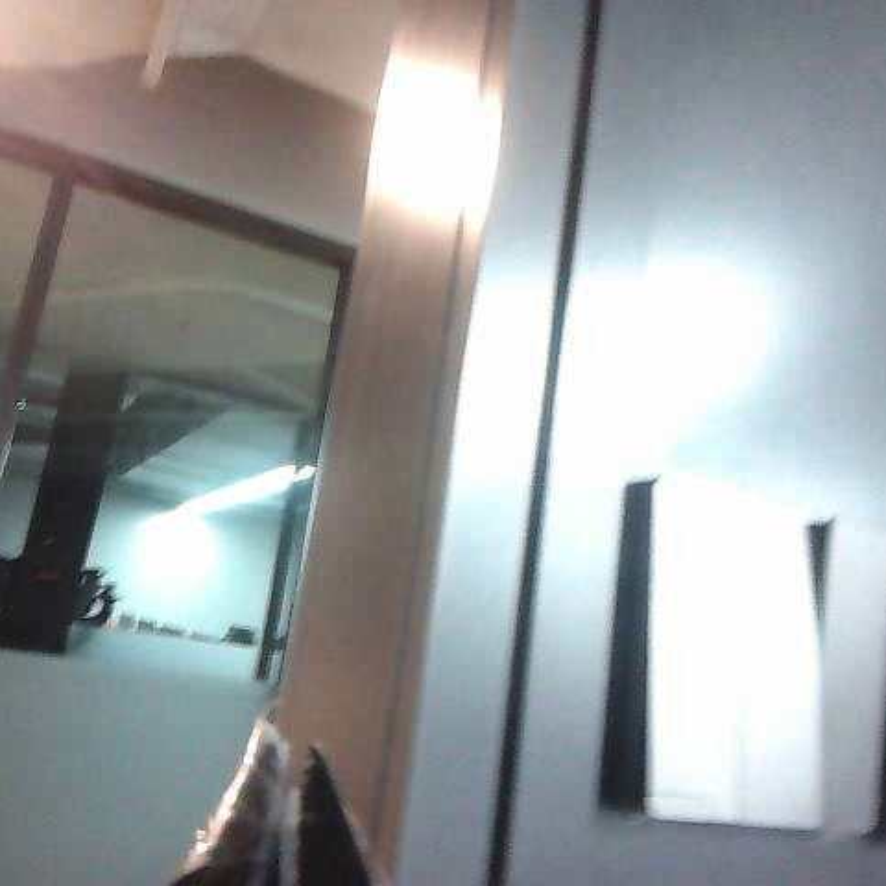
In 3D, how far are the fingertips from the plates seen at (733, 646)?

16.9 cm

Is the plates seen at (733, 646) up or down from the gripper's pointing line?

down

